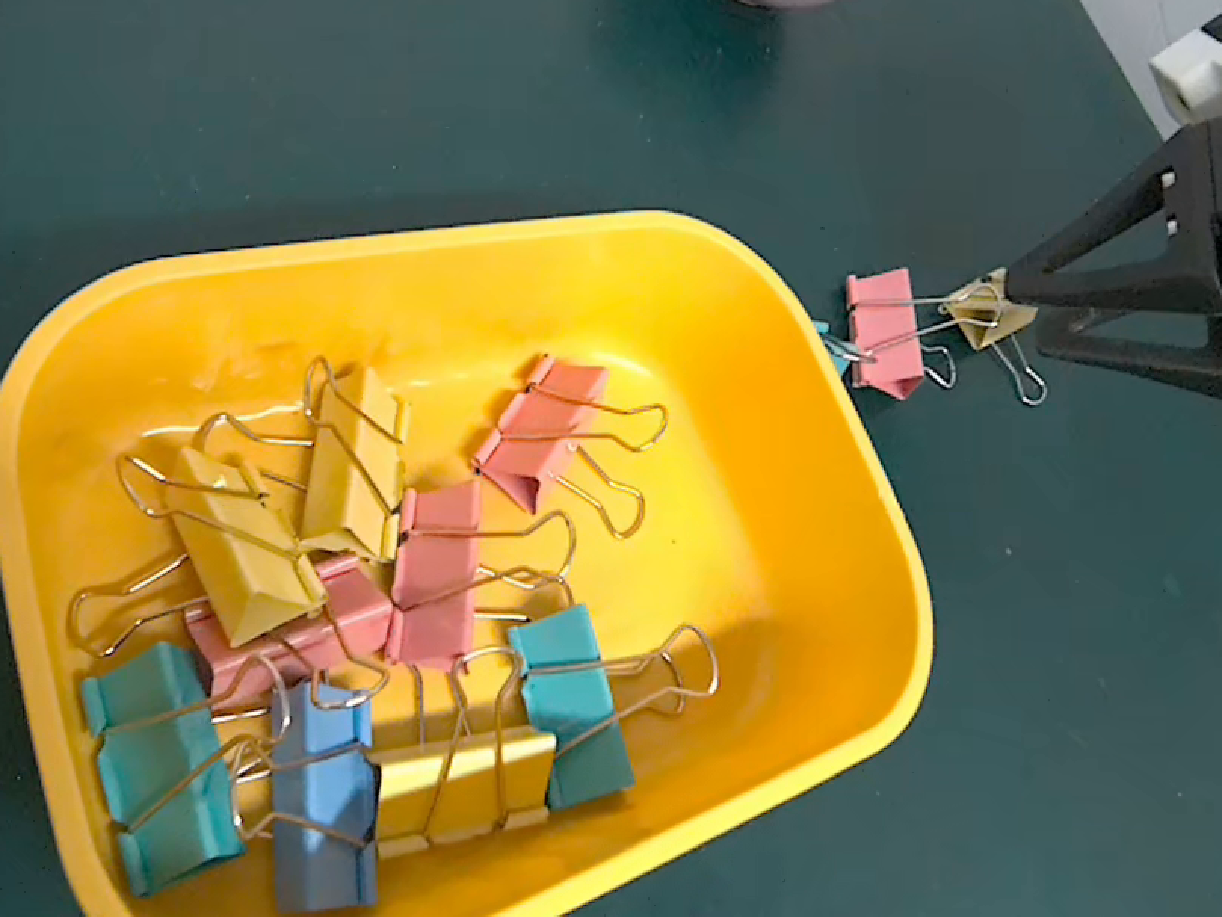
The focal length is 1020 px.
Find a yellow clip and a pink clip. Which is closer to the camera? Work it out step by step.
Yellow clip: pixel (361, 455), depth ≈ 29.7 cm
Pink clip: pixel (885, 316), depth ≈ 43.0 cm
Comparison: 29.7 < 43.0
Closer: yellow clip
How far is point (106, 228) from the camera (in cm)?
31.5
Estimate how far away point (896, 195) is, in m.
0.486
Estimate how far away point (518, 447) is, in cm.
32.8
